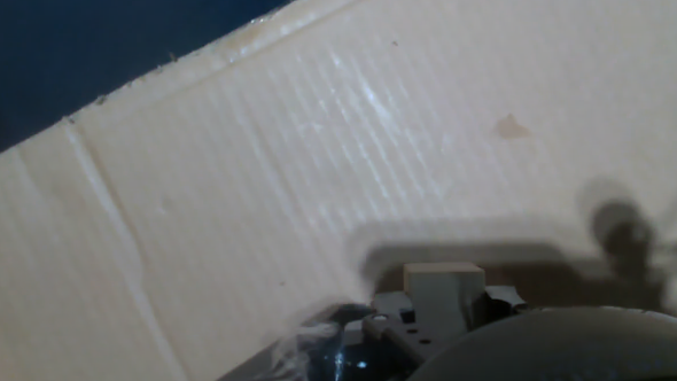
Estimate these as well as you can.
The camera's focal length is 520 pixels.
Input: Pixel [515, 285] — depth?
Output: 25.1 cm
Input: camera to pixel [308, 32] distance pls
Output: 25.6 cm
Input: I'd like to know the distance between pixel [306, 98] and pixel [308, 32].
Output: 3.2 cm
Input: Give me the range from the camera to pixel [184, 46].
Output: 26.0 cm
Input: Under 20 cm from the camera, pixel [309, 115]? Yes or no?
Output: No
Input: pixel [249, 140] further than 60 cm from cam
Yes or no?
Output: No
